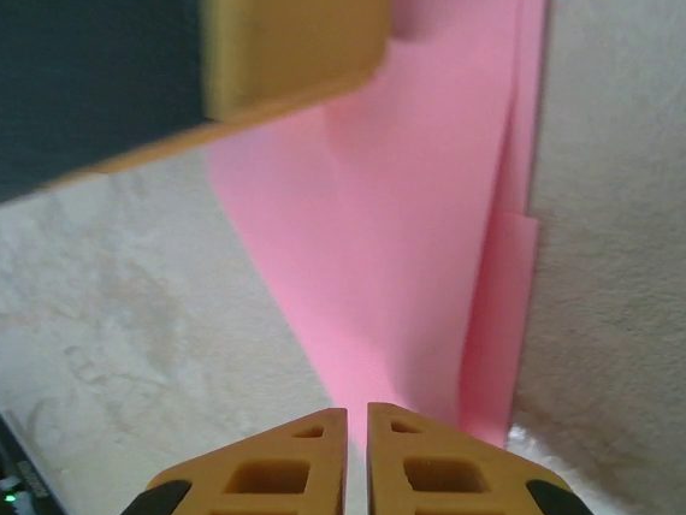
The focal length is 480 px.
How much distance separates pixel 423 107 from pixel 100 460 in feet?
0.885

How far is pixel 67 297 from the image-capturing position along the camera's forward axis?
0.254 m

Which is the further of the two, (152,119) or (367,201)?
(367,201)

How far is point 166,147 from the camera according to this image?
0.069 m

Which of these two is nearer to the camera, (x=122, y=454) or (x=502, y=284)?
(x=502, y=284)

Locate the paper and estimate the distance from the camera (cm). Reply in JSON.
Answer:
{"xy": [395, 236], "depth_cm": 10.7}

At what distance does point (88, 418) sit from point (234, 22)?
10.66 inches

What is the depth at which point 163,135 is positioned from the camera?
64 millimetres

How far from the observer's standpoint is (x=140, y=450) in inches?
8.92

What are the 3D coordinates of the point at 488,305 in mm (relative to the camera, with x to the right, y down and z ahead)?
(29, 10, 95)

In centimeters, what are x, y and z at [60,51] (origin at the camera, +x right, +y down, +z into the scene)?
(-3.5, -2.6, 5.9)

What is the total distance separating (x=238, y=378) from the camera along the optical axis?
15.9 cm

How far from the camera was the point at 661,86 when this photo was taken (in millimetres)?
70

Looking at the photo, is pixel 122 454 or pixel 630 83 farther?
pixel 122 454

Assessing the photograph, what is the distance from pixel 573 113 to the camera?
79 millimetres

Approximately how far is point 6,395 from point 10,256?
0.150 meters

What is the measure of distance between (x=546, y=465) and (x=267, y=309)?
0.084 meters

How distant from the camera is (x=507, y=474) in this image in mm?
65
